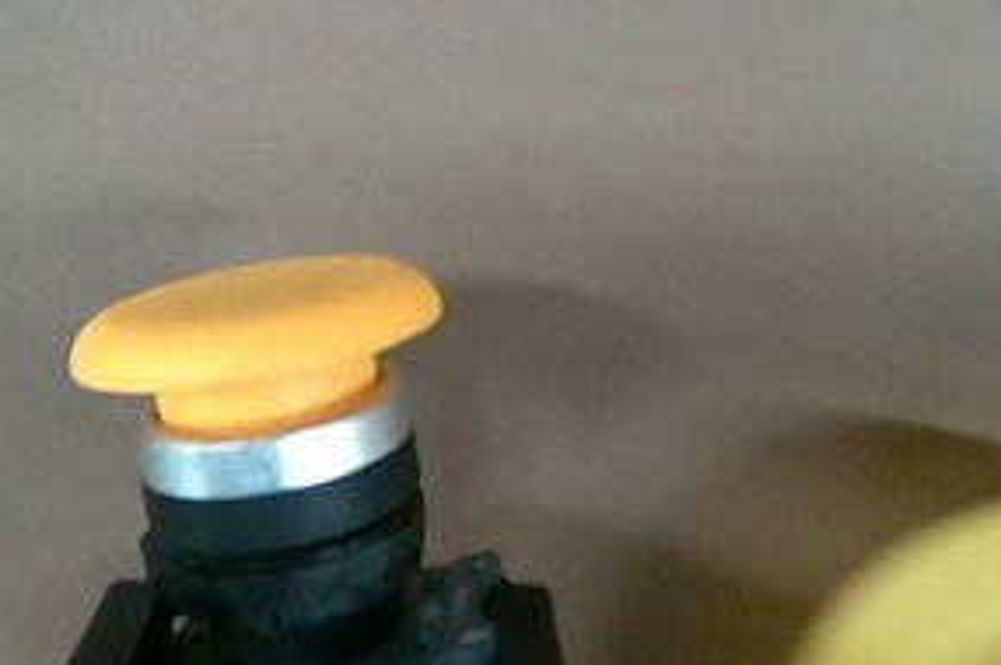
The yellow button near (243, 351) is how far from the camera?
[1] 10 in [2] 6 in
2
